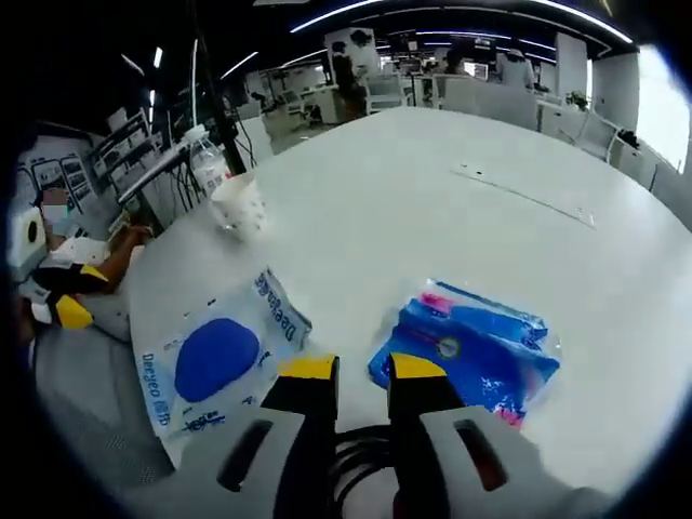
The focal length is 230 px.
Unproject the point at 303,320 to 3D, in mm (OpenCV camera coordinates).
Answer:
(-42, 53, 170)

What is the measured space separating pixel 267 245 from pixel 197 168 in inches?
6.39

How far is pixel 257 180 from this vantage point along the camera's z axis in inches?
18.35

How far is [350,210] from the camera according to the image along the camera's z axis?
1.041ft

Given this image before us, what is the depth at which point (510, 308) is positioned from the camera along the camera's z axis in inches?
6.75

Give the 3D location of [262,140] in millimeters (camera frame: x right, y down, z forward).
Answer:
(-858, -1028, 1770)

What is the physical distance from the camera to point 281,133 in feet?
13.03

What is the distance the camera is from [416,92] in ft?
9.66

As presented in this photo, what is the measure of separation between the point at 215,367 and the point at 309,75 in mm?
5285

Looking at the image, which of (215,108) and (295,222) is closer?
(295,222)

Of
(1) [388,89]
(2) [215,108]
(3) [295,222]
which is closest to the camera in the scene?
(3) [295,222]

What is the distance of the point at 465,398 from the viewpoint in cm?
12.6

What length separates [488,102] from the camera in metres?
0.72

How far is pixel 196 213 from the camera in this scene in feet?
1.37

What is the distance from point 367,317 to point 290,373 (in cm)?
12.0

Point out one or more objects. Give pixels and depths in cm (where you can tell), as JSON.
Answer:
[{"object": "packet", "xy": [211, 362], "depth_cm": 16.5}, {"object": "cable", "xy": [357, 458]}, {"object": "tissue pack", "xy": [470, 351], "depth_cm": 14.2}, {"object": "cup", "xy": [240, 204], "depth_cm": 25.1}]

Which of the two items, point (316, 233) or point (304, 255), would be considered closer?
point (304, 255)

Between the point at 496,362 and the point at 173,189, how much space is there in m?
1.82
